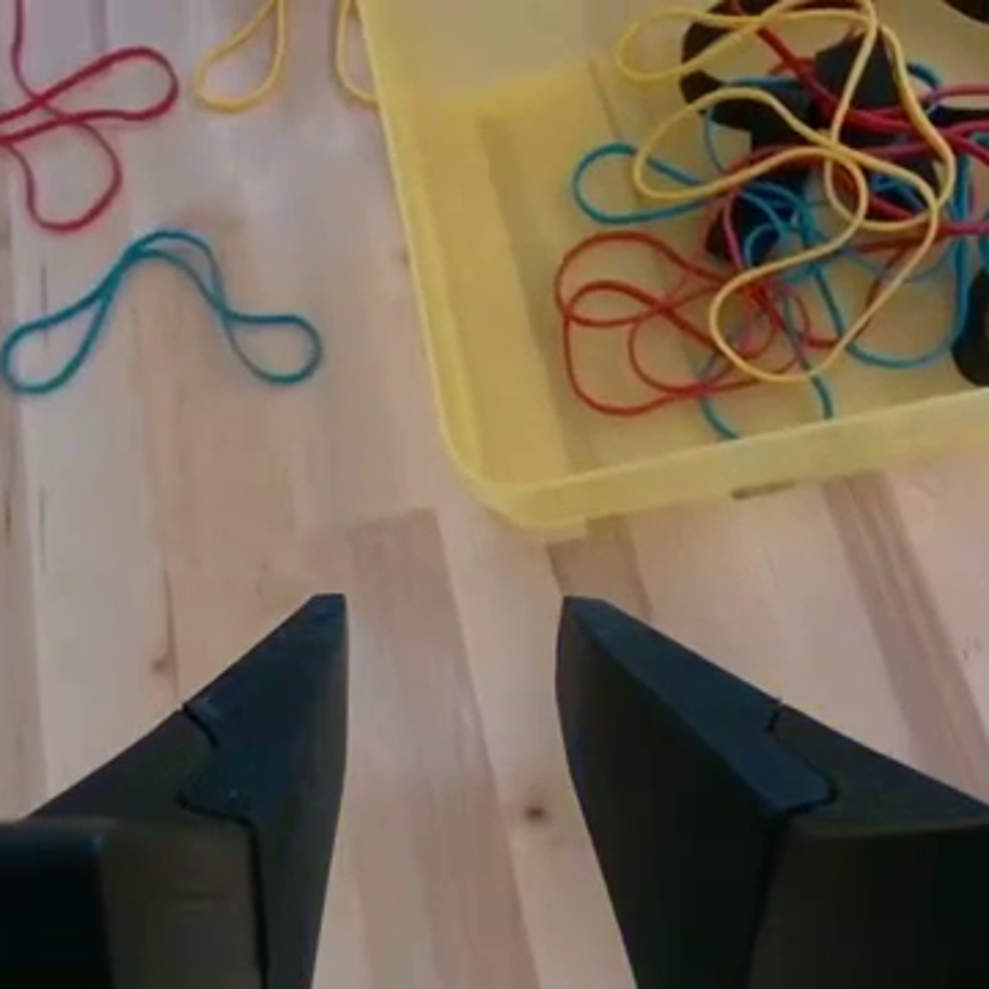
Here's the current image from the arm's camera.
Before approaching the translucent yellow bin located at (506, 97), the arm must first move 1.3 in to the right and 2.9 in up.
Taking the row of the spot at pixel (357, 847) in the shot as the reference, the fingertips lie above it.
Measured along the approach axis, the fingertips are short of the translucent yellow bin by 9.8 in.
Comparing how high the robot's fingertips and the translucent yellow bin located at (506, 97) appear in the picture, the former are lower.
